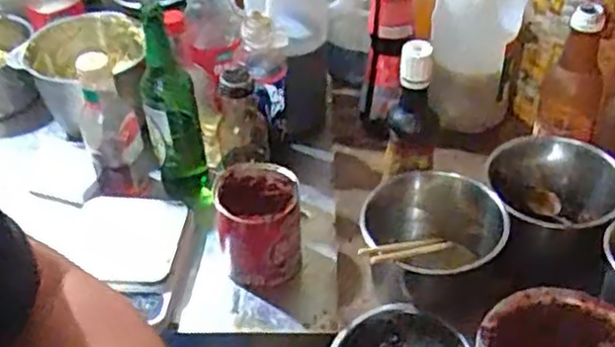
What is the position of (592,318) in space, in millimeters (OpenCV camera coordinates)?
(286, 146, 709)

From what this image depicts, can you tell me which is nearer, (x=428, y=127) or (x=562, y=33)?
(x=562, y=33)

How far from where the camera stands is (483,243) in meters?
0.88

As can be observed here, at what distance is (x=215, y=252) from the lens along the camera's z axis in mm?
941

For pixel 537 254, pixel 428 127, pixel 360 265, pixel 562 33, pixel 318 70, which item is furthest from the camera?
pixel 318 70

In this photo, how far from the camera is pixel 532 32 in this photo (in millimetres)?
983

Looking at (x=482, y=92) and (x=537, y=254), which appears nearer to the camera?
(x=537, y=254)

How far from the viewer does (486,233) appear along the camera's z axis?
866 millimetres

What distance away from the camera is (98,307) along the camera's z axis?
0.43 m

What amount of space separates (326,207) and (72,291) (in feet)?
1.82

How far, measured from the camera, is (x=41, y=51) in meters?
1.07

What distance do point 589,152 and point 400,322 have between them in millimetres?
327

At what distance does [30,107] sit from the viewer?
1.09 meters

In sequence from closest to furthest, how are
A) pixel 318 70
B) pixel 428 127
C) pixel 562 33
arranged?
1. pixel 562 33
2. pixel 428 127
3. pixel 318 70

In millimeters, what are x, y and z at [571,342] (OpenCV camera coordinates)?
(272, 174, 729)

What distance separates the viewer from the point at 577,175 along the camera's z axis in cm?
89.8

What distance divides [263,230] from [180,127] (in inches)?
9.43

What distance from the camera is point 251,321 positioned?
0.83m

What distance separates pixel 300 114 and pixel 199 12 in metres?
0.27

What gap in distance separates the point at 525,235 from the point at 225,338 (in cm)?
36.2

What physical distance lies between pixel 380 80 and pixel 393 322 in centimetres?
36.4

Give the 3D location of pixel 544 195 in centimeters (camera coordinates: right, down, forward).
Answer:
(29.7, 2.7, 89.8)
